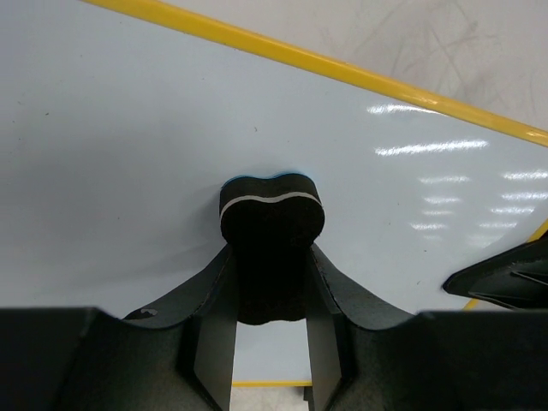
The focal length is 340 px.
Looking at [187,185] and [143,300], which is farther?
[143,300]

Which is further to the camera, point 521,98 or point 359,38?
point 521,98

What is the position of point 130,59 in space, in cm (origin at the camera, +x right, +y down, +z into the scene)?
(-4.5, -4.7, 10.3)

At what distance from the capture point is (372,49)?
310mm

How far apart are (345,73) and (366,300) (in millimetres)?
78

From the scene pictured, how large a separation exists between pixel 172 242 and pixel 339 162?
7.8 centimetres

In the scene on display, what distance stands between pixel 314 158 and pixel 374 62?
0.226 m

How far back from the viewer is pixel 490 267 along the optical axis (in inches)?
7.59

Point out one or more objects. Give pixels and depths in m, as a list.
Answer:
- small black eraser block [272, 224]: 0.126 m

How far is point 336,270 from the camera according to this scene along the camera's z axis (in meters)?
0.108

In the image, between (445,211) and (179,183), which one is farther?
(445,211)

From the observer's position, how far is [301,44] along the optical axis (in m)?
0.282

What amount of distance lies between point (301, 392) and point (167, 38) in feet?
0.869

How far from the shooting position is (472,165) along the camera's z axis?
0.496 feet

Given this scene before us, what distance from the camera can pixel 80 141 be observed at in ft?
0.376

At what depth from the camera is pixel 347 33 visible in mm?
301

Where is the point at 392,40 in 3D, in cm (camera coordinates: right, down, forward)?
(11.2, -16.3, 32.0)

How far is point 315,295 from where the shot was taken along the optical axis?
107 mm
